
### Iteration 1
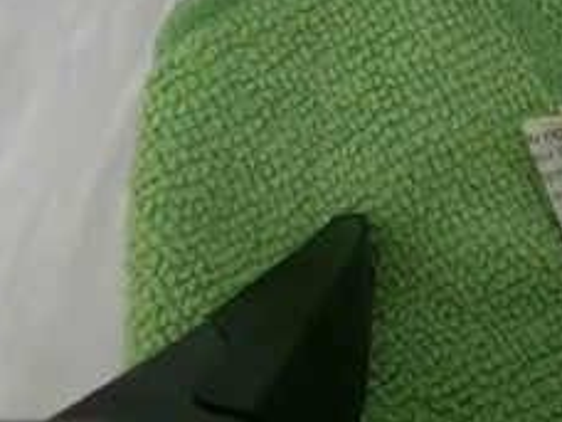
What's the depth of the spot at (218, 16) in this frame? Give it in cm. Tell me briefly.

Roughly 11.7 cm from the viewpoint.


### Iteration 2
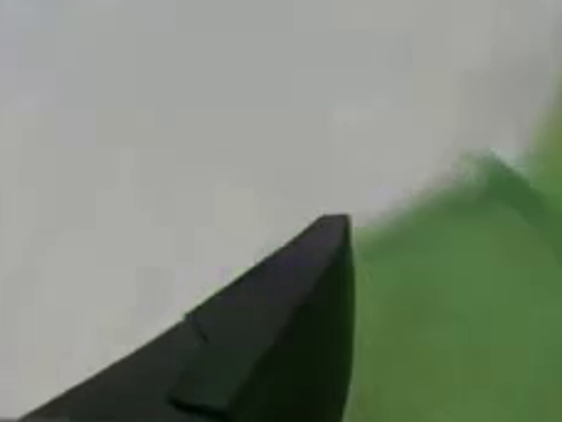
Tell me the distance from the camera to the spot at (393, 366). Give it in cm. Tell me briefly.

14.9 cm, roughly.

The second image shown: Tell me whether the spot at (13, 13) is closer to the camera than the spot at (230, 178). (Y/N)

N

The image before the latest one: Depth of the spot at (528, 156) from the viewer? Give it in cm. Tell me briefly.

Maybe 10.6 cm.

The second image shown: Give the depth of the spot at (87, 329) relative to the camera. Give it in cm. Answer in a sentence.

The depth is 16.9 cm.

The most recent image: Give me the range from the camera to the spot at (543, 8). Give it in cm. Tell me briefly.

15.8 cm from the camera.

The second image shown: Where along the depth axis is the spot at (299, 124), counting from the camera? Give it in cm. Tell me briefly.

About 16.8 cm from the camera.

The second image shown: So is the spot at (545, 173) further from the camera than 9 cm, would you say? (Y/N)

Y

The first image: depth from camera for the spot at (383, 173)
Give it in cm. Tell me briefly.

Estimated at 11.0 cm.

